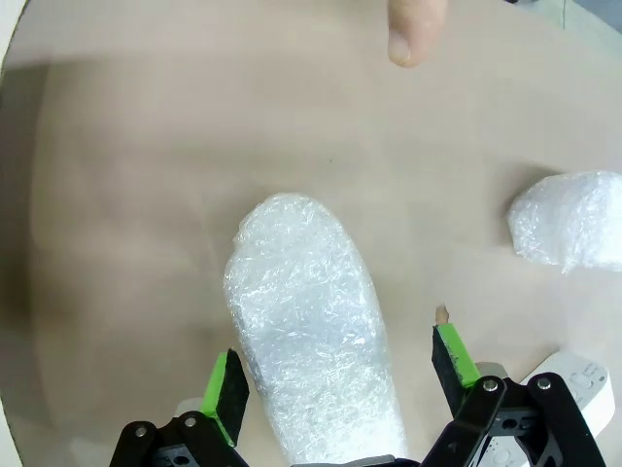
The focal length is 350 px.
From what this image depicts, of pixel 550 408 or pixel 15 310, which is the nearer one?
pixel 550 408

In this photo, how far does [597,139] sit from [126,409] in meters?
0.416

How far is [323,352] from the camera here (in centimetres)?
12.5

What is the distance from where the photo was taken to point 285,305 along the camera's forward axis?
0.402 ft

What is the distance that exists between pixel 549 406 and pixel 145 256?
0.204 meters

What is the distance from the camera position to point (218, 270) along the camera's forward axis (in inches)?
7.68

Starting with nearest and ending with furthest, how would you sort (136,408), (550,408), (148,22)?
(550,408) < (148,22) < (136,408)

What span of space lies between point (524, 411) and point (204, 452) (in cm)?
8.9

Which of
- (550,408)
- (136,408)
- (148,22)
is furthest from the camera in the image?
(136,408)

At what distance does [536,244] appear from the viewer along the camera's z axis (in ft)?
0.595

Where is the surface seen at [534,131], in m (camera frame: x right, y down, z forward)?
(0.159, -0.075, 0.207)

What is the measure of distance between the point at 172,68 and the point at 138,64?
0.92 inches

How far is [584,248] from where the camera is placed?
0.480 ft

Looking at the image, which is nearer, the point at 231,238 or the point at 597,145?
the point at 231,238

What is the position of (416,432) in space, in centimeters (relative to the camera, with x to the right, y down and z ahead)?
(7.7, 14.2, 22.1)

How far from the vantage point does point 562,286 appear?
8.78 inches

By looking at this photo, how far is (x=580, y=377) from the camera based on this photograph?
18.5cm

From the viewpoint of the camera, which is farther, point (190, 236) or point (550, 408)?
point (190, 236)

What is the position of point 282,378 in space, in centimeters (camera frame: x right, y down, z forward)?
(-1.1, 5.4, 12.6)

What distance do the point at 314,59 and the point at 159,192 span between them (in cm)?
11.8

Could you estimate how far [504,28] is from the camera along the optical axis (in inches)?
7.77

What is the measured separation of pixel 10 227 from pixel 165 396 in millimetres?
158

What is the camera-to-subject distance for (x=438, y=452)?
2.76 inches
